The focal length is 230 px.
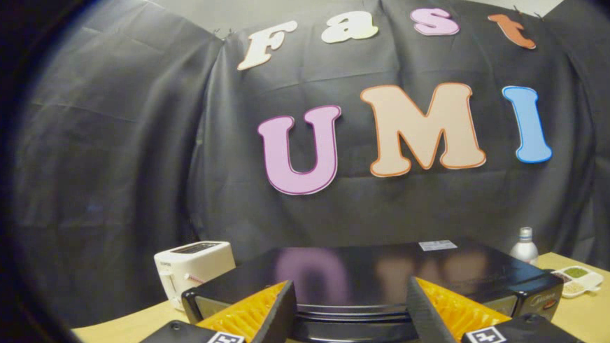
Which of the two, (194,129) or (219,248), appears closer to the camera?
(219,248)

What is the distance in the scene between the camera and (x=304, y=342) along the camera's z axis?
110 mm

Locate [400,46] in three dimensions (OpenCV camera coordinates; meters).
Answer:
(0.299, -0.522, 0.646)

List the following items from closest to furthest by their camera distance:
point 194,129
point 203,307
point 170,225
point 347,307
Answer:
point 347,307 < point 203,307 < point 170,225 < point 194,129

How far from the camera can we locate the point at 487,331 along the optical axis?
4.3 centimetres

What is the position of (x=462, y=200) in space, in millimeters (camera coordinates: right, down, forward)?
(427, 84, 518)

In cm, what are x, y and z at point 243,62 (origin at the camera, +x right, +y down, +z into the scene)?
(-30.7, -57.0, 91.8)

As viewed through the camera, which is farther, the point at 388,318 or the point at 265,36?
the point at 265,36

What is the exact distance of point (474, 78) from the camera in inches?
21.14

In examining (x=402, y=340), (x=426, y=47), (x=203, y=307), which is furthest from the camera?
(x=426, y=47)

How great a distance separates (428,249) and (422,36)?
834mm

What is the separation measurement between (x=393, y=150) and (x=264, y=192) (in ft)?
1.424

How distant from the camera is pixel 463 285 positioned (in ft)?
0.426

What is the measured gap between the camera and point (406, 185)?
1.902ft

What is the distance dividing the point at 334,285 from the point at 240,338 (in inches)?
5.42

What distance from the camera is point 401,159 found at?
23.28 inches

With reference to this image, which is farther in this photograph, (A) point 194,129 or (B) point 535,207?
(A) point 194,129

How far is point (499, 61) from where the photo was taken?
1.645ft

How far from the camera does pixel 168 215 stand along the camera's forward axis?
29.55 inches

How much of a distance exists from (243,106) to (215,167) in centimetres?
28.3

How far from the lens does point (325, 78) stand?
28.68 inches

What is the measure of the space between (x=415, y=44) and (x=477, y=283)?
0.844m

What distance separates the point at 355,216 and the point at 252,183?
0.366 m
